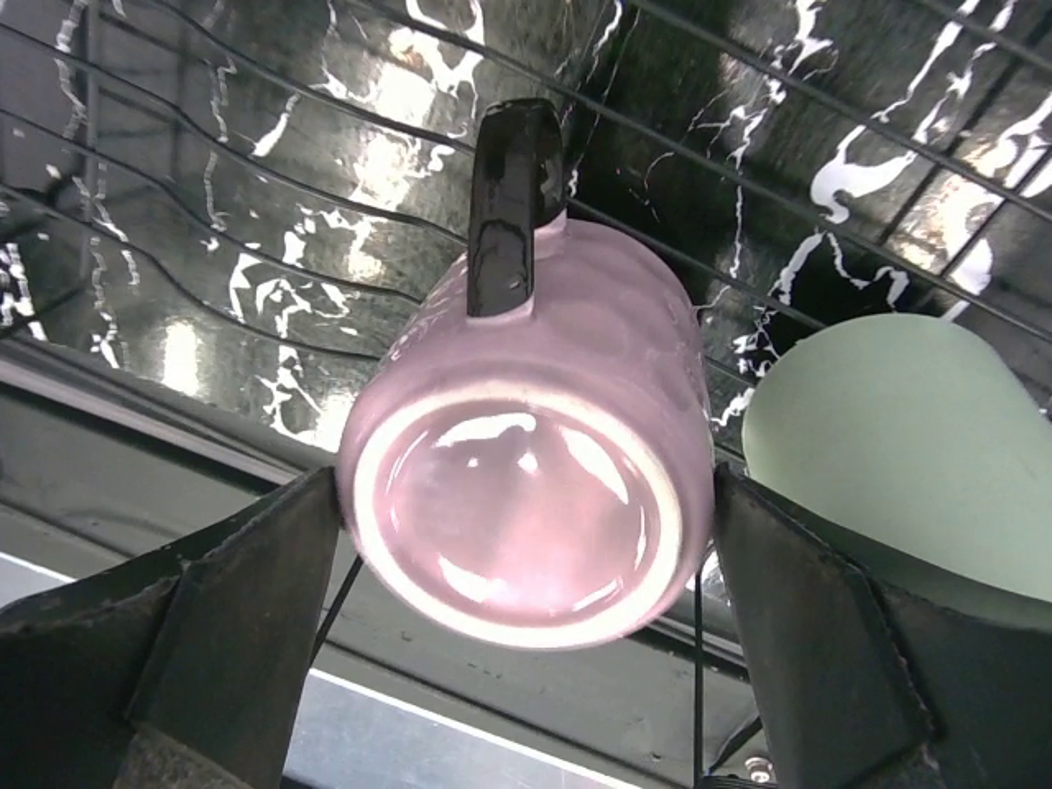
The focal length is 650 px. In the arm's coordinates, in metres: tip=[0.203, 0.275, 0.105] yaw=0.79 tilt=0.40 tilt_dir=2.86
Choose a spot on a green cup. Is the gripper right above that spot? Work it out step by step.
Green cup: at (904, 461)
Where the gripper would land: (524, 485)
Gap right in the picture ~ 0.083 m
Gap up in the picture ~ 0.009 m
Picture right, in the arm's axes = (cos(yaw), sin(yaw)) = (cos(0.79), sin(0.79)) = (0.704, 0.710)
Picture up, in the arm's axes = (-sin(yaw), cos(yaw)) = (-0.710, 0.704)
Move = gap right * picture right + gap up * picture up = 0.083 * (0.704, 0.710) + 0.009 * (-0.710, 0.704) = (0.052, 0.065) m
New position = tip + move = (0.203, 0.275) + (0.052, 0.065) = (0.255, 0.340) m
Length of the move = sqrt(0.052**2 + 0.065**2) = 0.083 m
Lined up (within 0.02 m)? 0.083 >= 0.02, so no
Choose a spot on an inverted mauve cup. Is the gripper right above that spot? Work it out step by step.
Inverted mauve cup: at (526, 444)
Where the gripper would land: (524, 485)
Gap right in the picture ~ 0.004 m
Gap up in the picture ~ 0.022 m
Picture right, in the arm's axes = (cos(yaw), sin(yaw)) = (cos(0.79), sin(0.79)) = (0.704, 0.710)
Picture up, in the arm's axes = (-sin(yaw), cos(yaw)) = (-0.710, 0.704)
Move = gap right * picture right + gap up * picture up = 0.004 * (0.704, 0.710) + 0.022 * (-0.710, 0.704) = (-0.013, 0.018) m
New position = tip + move = (0.203, 0.275) + (-0.013, 0.018) = (0.190, 0.293) m
Length of the move = sqrt((-0.013)**2 + 0.018**2) = 0.022 m
Lined up (within 0.02 m)? 0.022 >= 0.02, so no
